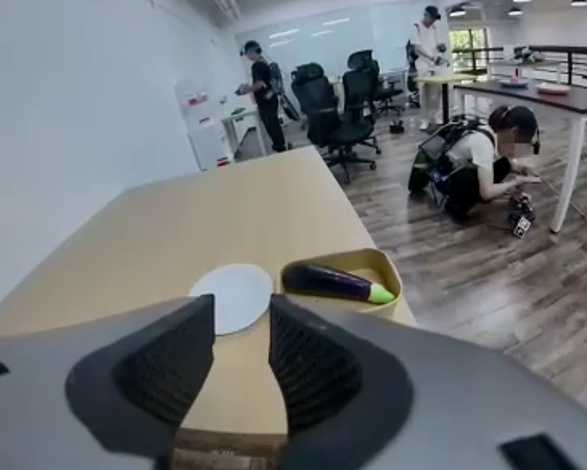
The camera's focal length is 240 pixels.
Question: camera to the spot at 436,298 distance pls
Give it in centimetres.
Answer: Approximately 111.8 centimetres

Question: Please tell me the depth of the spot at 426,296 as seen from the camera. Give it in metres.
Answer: Approximately 1.138 metres

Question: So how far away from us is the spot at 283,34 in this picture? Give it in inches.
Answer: Approximately 136.8 inches

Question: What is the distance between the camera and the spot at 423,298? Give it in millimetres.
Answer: Approximately 1137 millimetres

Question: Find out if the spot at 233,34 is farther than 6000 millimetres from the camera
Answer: No

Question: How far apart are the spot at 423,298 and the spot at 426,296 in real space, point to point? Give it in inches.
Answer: Approximately 0.7 inches

